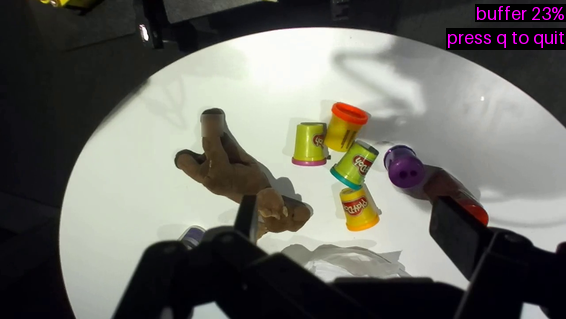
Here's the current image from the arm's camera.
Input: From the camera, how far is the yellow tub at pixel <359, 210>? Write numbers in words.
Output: forty-seven centimetres
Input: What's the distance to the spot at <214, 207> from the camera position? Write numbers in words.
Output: fifty-five centimetres
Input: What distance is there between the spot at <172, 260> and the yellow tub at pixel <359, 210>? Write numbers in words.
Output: thirty-nine centimetres
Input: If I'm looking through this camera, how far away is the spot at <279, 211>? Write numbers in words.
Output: forty-six centimetres
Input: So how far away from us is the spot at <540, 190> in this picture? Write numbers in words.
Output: forty-six centimetres
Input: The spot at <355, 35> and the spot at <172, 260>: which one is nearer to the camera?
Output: the spot at <172, 260>
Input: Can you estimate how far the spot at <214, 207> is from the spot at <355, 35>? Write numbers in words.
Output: thirty-five centimetres
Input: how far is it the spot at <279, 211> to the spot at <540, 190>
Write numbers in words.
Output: thirty-seven centimetres
